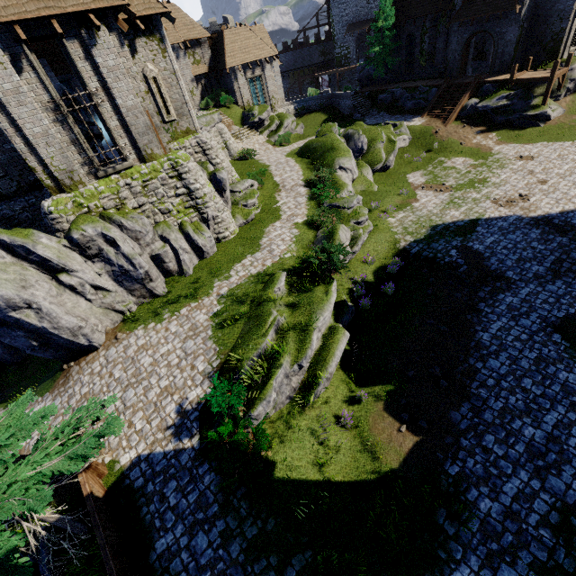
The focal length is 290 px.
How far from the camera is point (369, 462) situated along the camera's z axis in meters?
9.38

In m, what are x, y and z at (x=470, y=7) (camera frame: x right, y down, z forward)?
(17.39, -26.75, 27.48)

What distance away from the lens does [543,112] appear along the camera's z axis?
2534cm

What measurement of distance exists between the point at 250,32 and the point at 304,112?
414 inches

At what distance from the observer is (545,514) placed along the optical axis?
7621 millimetres

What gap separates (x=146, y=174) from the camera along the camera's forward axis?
47.9 ft

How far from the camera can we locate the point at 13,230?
13023 mm

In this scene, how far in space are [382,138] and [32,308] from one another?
1094 inches

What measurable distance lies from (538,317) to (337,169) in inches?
595

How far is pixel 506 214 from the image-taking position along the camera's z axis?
17.4 m

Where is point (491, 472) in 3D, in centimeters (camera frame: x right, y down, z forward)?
(603, 545, 852)

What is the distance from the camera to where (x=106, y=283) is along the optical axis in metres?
13.5

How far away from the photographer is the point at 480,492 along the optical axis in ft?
27.1

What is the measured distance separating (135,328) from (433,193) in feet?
69.9

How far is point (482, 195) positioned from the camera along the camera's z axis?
19.6 metres

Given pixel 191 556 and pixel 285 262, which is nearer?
pixel 191 556

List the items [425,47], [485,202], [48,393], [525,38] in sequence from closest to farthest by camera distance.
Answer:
[48,393]
[485,202]
[525,38]
[425,47]

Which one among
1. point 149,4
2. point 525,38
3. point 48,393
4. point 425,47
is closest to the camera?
point 48,393

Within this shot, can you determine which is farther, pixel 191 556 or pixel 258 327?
pixel 258 327

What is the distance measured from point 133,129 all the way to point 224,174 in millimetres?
4839

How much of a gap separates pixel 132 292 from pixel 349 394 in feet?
36.2

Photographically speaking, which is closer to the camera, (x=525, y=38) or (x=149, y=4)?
(x=149, y=4)

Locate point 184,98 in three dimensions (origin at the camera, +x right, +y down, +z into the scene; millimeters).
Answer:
(-6189, -11378, 17297)
